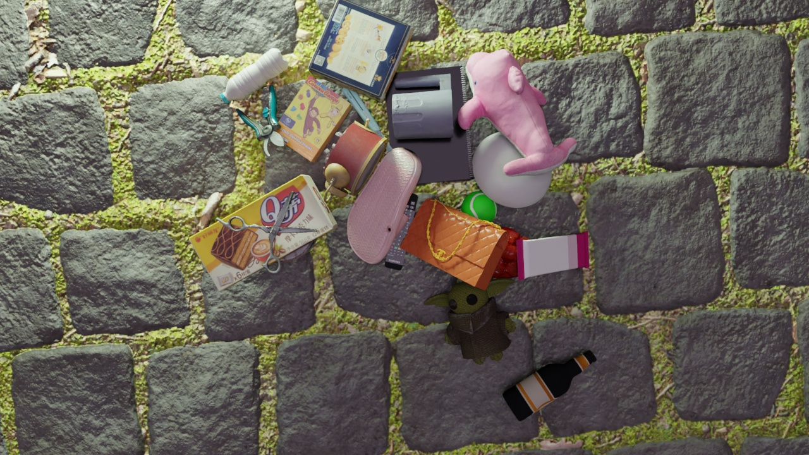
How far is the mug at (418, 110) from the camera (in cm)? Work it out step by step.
Edge pixels: (422, 76), (422, 138)
Actual size ≈ 11.2 cm
Size in pixels = 138 - 76 = 62 px
Focal length ≈ 580 px
Distance = focal length · actual size / size in pixels = 580 · 11.2 / 62 = 104.8 cm
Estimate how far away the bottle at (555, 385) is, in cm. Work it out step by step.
Edge pixels: (509, 408), (594, 354)
Actual size ≈ 18.5 cm
Size in pixels = √((594 - 509)² + (408 - 354)²) = 101 px
Distance = focal length · actual size / size in pixels = 580 · 18.5 / 101 = 106.2 cm
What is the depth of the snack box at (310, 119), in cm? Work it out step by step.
Edge pixels: (331, 89), (291, 149)
Actual size ≈ 13.2 cm
Size in pixels = √((331 - 291)² + (149 - 89)²) = 72 px
Distance = focal length · actual size / size in pixels = 580 · 13.2 / 72 = 106.3 cm
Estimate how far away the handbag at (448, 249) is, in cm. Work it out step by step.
Edge pixels: (412, 221), (499, 263)
Actual size ≈ 16.8 cm
Size in pixels = √((499 - 412)² + (263 - 221)²) = 97 px
Distance = focal length · actual size / size in pixels = 580 · 16.8 / 97 = 100.5 cm
